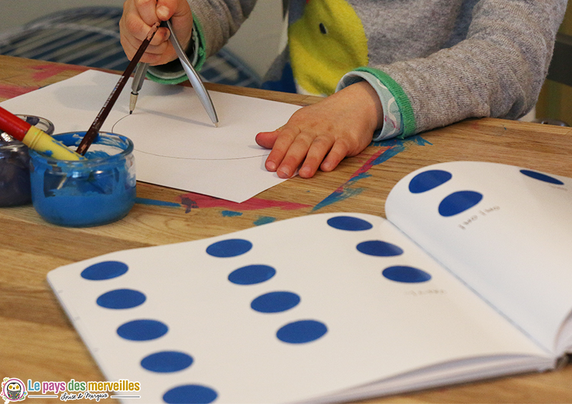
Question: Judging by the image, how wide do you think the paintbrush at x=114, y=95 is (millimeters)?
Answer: 6 mm.

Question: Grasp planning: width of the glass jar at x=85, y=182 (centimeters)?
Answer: 7.7 cm.

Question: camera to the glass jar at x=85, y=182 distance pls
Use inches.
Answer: 23.8 in.

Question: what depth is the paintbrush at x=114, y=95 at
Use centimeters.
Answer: 68.3 cm.

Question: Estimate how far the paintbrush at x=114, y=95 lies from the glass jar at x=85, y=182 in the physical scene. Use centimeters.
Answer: 10.5 cm.

